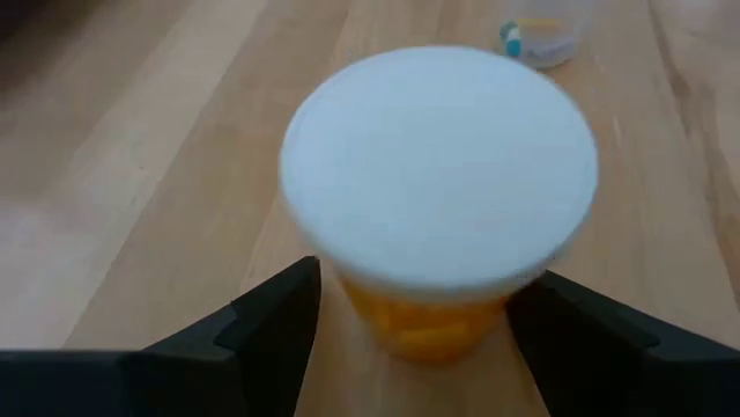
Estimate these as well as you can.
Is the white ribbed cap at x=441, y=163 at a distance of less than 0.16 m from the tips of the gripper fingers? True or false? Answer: true
